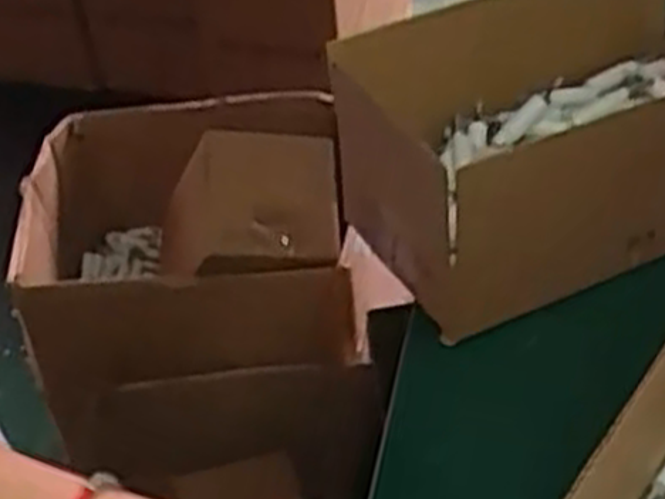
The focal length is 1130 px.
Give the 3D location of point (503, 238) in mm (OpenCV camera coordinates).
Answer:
(103, -7, 676)

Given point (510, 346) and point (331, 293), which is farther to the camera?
point (331, 293)

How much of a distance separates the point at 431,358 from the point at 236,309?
0.549 m

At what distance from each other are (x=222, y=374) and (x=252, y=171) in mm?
246

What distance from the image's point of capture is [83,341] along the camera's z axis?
127.6 centimetres

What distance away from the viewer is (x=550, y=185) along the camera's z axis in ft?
2.146

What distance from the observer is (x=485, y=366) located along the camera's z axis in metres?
0.701

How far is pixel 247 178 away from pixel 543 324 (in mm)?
553

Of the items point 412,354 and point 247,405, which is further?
point 247,405

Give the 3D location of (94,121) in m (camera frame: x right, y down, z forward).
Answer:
(-0.310, -0.166, 1.477)

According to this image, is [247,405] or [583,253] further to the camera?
[247,405]

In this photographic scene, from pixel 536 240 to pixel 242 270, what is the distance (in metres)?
0.557

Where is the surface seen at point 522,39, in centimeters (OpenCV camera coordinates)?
(12.9, -14.3, 77.4)

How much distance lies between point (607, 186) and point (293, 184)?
0.548m

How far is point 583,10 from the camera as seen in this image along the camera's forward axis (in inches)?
30.14

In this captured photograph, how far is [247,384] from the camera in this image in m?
1.280

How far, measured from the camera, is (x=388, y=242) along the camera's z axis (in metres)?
0.708

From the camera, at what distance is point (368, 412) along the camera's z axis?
1224 millimetres

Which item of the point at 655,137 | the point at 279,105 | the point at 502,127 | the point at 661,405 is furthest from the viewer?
the point at 279,105

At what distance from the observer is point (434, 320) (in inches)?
27.91

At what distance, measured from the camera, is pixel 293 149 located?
1.193 meters

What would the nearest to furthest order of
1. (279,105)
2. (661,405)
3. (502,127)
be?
(661,405) → (502,127) → (279,105)

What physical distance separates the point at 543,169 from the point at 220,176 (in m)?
0.590
